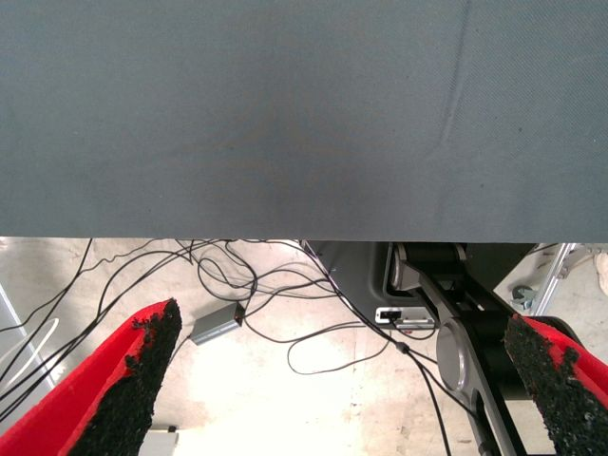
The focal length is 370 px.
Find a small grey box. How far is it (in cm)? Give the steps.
Pixel: (226, 318)
Endpoints: (190, 335), (245, 310)
Span in the image = sqrt((245 - 190)^2 + (335 - 310)^2) = 60 px
Actual span ≈ 24.1 cm
Depth = focal length * actual span / span in the image = 370 * 24.1 / 60 = 148.6 cm
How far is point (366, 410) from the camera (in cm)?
184.0
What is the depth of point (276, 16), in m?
0.19
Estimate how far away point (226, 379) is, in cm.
171.4
